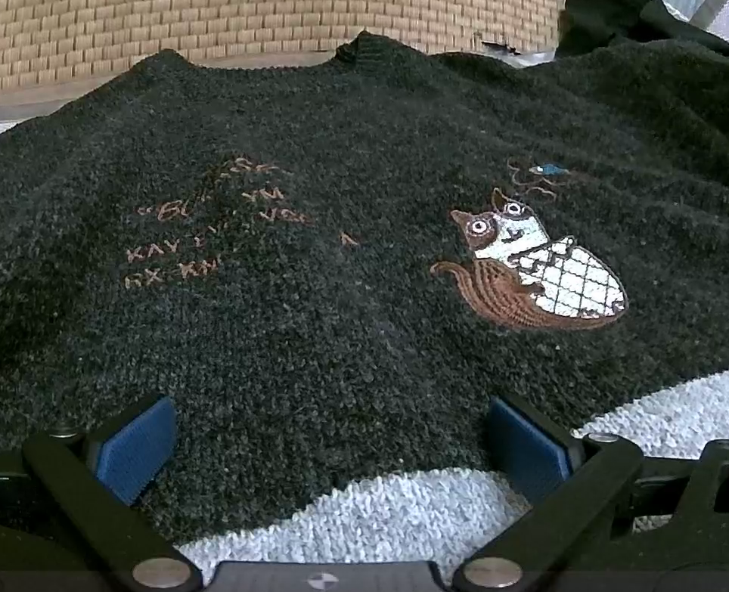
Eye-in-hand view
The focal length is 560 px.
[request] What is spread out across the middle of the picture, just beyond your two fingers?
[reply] It is a dark grey knitted sweater.
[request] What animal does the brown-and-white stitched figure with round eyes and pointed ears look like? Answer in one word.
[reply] Cat
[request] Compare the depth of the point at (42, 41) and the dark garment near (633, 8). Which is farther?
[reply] The dark garment near (633, 8).
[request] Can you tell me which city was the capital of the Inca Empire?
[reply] Cusco
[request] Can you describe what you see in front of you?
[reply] A dark grey knitted sweater is laid out flat, with brown stitched lettering on the left and a brown-and-white cat design on the right. There is light grey knit with a wavy edge at the bottom, and a tan woven surface behind the sweater. My gripper fingers with blue pads are in the foreground.
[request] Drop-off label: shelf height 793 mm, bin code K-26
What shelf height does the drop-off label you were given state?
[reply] 793 mm
